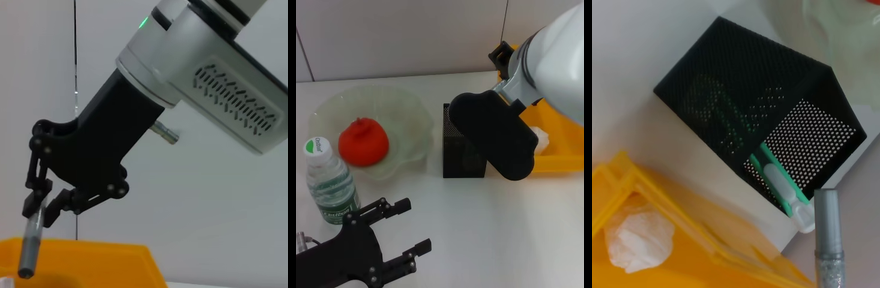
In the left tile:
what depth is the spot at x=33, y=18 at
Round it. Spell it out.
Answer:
Seventy-nine centimetres
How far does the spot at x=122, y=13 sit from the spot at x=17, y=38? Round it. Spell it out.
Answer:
Twenty-two centimetres
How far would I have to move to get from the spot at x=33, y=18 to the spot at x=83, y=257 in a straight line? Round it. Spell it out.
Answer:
Forty-four centimetres
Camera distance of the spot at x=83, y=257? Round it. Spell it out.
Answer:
Fifty-four centimetres
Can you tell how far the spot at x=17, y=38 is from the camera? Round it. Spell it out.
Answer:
Seventy-five centimetres
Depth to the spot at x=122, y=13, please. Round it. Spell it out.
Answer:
Eighty-eight centimetres
